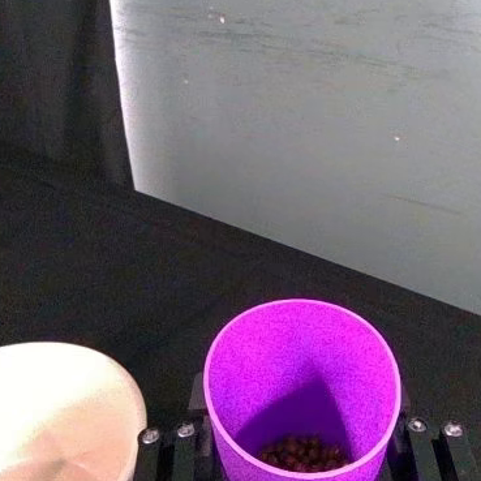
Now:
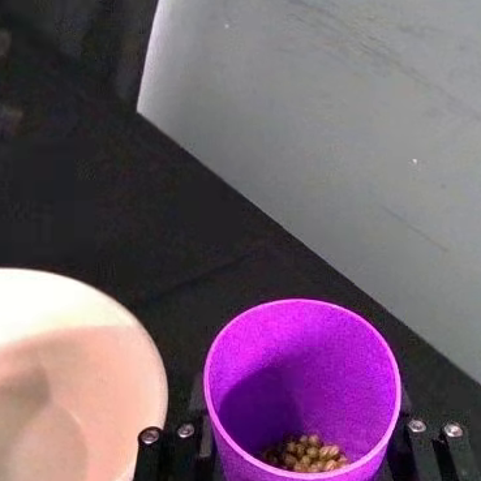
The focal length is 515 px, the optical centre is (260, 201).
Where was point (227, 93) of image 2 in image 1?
[209, 141]
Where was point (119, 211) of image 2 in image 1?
[112, 276]
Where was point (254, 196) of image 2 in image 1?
[267, 227]
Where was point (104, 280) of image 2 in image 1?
[106, 341]
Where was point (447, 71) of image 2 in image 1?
[393, 44]
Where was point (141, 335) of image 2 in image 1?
[112, 369]
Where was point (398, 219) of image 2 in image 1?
[404, 200]
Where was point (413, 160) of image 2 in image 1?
[395, 139]
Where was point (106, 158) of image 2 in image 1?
[93, 233]
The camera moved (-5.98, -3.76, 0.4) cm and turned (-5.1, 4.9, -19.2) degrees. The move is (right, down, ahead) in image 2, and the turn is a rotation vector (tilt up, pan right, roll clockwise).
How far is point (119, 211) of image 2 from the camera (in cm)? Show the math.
In image 1: (112, 276)
Lens distortion: small
With the camera's turn undone = (112, 276) rotated by (5.1, -4.9, 19.2) degrees = (55, 171)
Disparity in x = 55 - 119 = -64 px
Pixels from centre = 55 - 260 = -205 px
Depth = (focal length * move right - pixels from centre * move ahead) / disparity = (515 * (-5.98) - (-205) * 0.4) / (-64) = (-3079.7 - (-82)) / (-64) = -2997.7 / (-64) = 46.8 cm
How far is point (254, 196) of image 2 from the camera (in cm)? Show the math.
In image 1: (267, 227)
Lens distortion: small
With the camera's turn undone = (267, 227) rotated by (5.1, -4.9, 19.2) degrees = (222, 175)
Disparity in x = 222 - 254 = -32 px
Pixels from centre = 222 - 260 = -38 px
Depth = (focal length * move right - pixels from centre * move ahead) / disparity = (515 * (-5.98) - (-38) * 0.4) / (-32) = (-3079.7 - (-15.2)) / (-32) = -3064.5 / (-32) = 95.8 cm
